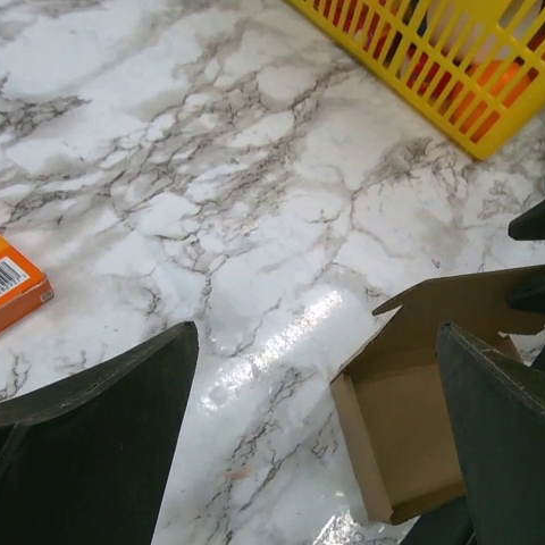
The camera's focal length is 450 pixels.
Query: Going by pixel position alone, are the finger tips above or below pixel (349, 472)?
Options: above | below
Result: above
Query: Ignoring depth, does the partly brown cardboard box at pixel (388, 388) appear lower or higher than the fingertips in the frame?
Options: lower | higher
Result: lower
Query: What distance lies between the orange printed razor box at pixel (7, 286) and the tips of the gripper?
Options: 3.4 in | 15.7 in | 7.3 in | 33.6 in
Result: 7.3 in
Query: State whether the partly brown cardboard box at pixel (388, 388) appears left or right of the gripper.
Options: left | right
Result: right
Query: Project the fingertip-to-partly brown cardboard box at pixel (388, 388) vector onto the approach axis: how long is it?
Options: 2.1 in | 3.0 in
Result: 2.1 in
